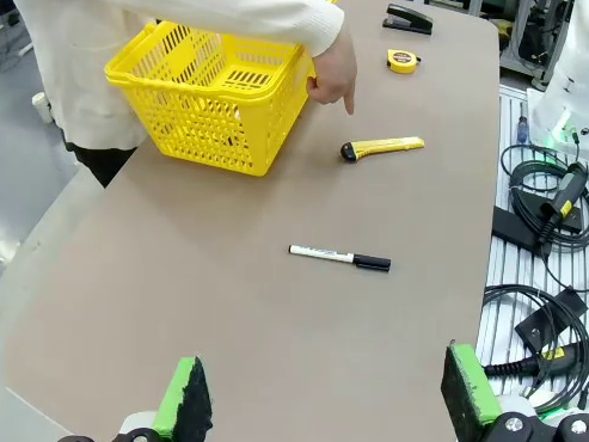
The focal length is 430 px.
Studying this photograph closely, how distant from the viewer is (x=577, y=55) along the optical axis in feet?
2.438

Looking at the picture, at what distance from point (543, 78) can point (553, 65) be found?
11.5 centimetres

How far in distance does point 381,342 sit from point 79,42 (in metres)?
0.651

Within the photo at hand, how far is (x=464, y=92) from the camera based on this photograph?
2.602ft

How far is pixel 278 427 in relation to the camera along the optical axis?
44.4 cm

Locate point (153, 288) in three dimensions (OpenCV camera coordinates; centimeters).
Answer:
(-19.1, 8.9, 55.6)

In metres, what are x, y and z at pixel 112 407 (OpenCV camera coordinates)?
(-0.224, 0.224, 0.460)

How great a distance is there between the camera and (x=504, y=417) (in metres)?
0.091

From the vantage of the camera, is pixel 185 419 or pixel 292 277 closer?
pixel 185 419

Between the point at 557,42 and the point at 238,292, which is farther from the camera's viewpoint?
the point at 557,42

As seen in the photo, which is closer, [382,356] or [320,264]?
[382,356]

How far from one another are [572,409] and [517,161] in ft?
1.917

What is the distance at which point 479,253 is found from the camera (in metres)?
0.569

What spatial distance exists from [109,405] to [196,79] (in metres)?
0.568

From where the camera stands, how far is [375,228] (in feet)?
1.969

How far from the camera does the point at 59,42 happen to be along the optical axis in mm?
600

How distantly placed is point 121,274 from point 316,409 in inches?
12.74

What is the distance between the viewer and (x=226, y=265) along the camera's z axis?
0.574 metres

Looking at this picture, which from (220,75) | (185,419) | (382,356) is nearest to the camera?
(185,419)

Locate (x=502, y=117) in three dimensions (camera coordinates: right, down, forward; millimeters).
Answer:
(516, -266, 974)

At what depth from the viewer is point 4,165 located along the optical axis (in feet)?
6.862

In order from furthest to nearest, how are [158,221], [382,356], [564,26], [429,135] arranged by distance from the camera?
1. [564,26]
2. [429,135]
3. [158,221]
4. [382,356]

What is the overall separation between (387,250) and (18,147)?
2430 mm
